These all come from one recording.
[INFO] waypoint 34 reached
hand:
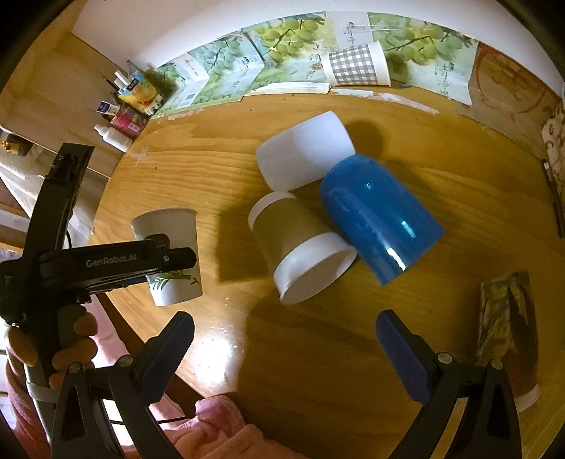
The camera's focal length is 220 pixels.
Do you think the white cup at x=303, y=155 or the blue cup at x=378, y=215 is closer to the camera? The blue cup.
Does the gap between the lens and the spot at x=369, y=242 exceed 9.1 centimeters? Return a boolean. True
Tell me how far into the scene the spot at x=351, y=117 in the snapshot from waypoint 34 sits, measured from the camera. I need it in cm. 23.0 centimeters.
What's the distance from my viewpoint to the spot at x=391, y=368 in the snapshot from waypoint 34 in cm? 16.7 centimeters.
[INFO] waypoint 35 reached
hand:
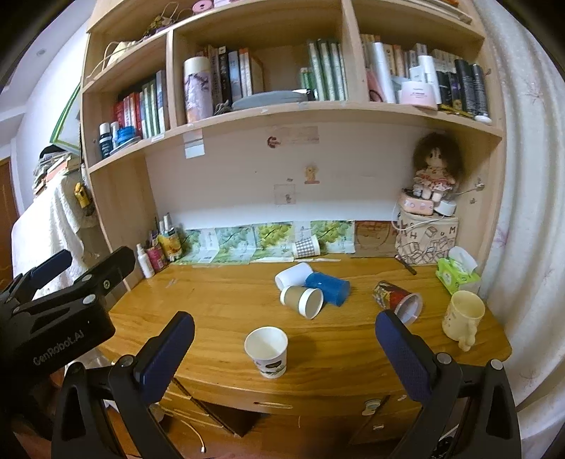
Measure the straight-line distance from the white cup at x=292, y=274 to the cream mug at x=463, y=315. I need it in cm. 42.8 centimeters.
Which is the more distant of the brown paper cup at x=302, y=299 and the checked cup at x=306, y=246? The checked cup.
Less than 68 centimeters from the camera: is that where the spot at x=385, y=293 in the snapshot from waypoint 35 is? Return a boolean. True
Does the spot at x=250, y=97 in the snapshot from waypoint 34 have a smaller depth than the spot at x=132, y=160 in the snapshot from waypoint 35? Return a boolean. True
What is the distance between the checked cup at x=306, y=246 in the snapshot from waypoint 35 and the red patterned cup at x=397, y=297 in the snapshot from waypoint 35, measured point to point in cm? 35.9 centimeters.
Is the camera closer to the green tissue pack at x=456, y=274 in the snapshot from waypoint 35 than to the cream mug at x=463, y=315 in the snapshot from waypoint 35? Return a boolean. False
